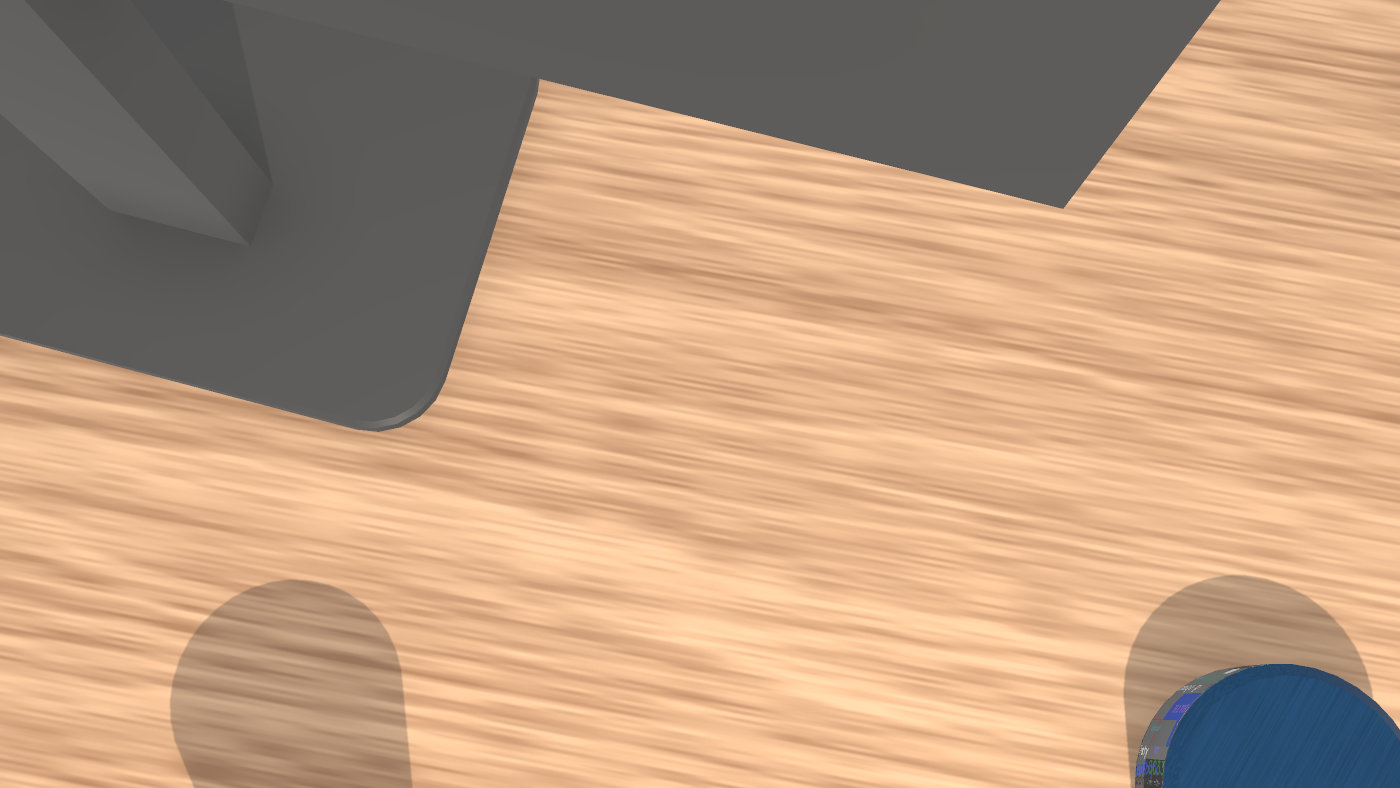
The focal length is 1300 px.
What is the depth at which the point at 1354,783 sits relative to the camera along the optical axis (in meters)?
0.42

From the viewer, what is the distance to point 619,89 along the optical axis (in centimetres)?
33.8

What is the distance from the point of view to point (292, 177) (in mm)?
487

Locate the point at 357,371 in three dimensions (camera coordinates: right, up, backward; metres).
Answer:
(-0.123, 0.008, -0.469)

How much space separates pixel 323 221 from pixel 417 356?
64 mm

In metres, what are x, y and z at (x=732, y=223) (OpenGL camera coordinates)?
(0.012, 0.065, -0.495)

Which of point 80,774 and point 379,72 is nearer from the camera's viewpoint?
point 80,774

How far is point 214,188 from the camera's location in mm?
439

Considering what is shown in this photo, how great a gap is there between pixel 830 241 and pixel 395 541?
195mm

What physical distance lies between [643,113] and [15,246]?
0.779ft

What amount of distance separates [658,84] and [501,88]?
183 millimetres

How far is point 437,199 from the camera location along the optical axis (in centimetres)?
48.5

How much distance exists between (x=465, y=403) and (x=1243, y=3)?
345mm

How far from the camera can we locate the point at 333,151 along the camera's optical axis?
489mm

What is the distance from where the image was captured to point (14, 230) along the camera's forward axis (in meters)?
0.48

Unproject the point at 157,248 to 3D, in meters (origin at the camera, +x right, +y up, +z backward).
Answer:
(-0.200, 0.054, -0.479)

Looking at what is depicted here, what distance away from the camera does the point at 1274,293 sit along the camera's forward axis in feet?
1.61

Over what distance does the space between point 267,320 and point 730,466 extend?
6.94 inches

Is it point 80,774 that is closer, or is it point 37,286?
point 80,774

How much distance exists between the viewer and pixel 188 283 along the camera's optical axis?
476 millimetres
